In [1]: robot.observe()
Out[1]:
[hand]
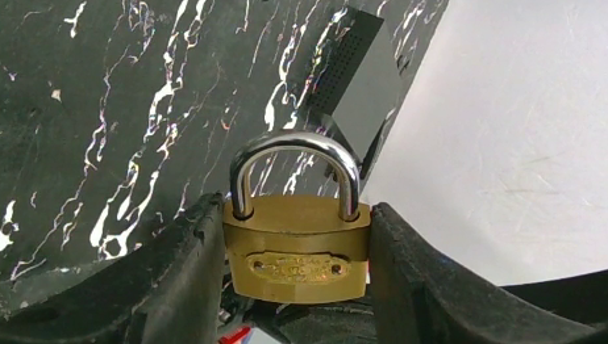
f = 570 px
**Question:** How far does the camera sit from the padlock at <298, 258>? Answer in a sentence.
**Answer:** Seen from the camera, the padlock at <298, 258> lies at a depth of 14.5cm.

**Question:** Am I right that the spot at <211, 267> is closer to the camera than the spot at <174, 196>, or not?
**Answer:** yes

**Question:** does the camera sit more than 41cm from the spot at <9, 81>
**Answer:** no

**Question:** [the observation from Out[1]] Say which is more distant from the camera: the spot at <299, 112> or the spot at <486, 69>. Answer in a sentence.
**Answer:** From the camera's viewpoint, the farther of the spot at <299, 112> and the spot at <486, 69> is the spot at <486, 69>.

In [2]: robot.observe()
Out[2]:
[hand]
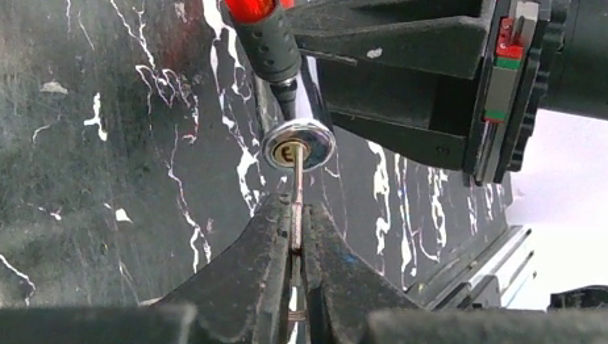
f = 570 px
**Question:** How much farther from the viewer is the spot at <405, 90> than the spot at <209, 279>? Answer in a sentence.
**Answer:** Along the optical axis, the spot at <405, 90> is offset behind the spot at <209, 279> by 11.6cm.

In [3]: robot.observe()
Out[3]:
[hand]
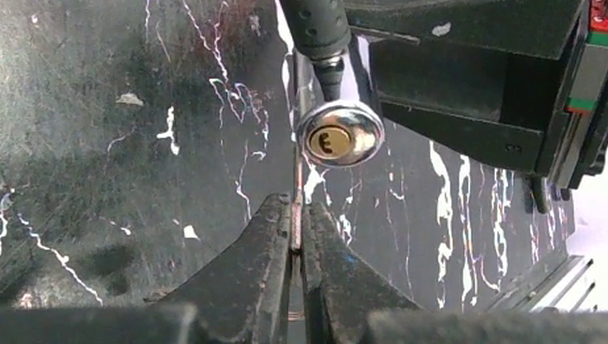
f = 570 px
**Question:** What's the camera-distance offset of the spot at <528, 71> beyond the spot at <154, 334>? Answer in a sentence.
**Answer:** The difference in camera distance, the spot at <528, 71> minus the spot at <154, 334>, is 14.6cm.

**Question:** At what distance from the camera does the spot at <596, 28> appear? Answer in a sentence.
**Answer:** As far as I can tell, the spot at <596, 28> is 15.7cm from the camera.

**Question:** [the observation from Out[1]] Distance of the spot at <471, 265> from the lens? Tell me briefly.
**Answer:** The scene depth at the spot at <471, 265> is 79.3cm.

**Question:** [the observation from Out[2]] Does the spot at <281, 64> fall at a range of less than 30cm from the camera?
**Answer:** yes

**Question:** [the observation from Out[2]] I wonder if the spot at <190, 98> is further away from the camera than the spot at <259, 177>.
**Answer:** no

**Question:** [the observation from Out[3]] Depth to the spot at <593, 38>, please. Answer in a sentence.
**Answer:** The camera sees the spot at <593, 38> at a depth of 15.8cm.

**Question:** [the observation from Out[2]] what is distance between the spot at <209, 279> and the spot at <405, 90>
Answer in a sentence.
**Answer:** The direct distance between the spot at <209, 279> and the spot at <405, 90> works out to 13.5cm.

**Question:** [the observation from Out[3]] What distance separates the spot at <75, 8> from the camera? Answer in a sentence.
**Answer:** In camera coordinates, the spot at <75, 8> has a depth of 16.2cm.

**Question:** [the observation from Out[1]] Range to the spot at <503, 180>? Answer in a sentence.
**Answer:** In camera coordinates, the spot at <503, 180> has a depth of 77.2cm.

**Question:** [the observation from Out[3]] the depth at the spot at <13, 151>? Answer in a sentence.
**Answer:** The distance from the camera to the spot at <13, 151> is 14.6cm.

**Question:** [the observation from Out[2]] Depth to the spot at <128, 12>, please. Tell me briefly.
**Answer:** The spot at <128, 12> appears at a camera distance of 20.6cm.

